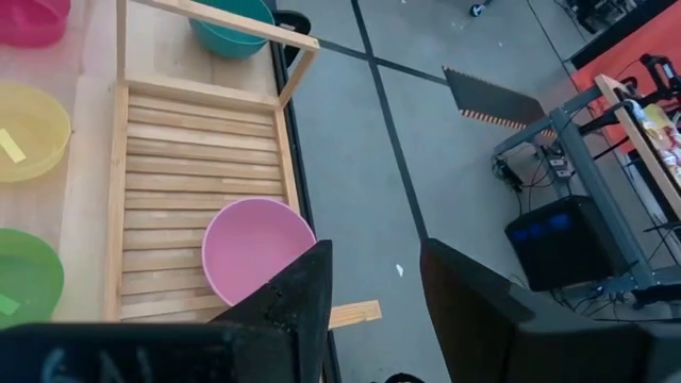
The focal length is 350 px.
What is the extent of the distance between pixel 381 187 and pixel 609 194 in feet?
4.561

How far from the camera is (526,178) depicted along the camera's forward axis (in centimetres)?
265.9

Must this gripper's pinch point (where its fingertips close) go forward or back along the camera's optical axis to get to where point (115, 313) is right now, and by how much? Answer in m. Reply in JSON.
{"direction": "forward", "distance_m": 0.267}

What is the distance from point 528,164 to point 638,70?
89.8 centimetres

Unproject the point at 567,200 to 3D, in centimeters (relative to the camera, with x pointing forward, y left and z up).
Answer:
(199.3, -132.6, -3.3)

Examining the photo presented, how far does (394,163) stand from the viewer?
2.050 meters

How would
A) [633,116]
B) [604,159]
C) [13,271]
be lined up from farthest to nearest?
[604,159]
[633,116]
[13,271]

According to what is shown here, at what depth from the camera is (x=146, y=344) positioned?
35 millimetres

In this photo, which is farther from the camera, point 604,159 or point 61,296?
point 604,159

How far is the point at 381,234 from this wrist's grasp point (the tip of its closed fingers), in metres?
1.675

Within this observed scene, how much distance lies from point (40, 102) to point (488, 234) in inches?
88.88

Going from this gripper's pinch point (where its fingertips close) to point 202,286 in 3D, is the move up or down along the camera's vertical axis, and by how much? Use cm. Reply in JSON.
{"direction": "down", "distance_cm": 10.0}

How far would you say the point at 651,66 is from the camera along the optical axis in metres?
2.155

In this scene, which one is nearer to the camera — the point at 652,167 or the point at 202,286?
the point at 202,286

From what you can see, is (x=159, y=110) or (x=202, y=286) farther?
(x=159, y=110)

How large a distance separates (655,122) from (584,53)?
317.2 centimetres

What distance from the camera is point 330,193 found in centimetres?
172.1

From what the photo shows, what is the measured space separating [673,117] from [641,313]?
4.581 ft

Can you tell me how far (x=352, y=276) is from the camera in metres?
1.573

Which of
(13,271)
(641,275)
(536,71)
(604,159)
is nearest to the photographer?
(13,271)

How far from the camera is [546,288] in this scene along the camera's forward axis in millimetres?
2108

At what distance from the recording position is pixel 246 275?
1.523ft

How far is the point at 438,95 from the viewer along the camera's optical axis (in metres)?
2.646

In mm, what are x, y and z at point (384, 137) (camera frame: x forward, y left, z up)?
(2109, -267, 350)

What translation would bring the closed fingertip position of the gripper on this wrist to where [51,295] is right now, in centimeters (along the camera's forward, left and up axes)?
(24.6, 31.4, -8.6)

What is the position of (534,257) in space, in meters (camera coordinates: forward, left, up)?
(2.160, -1.226, -0.399)

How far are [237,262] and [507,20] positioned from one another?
4891 mm
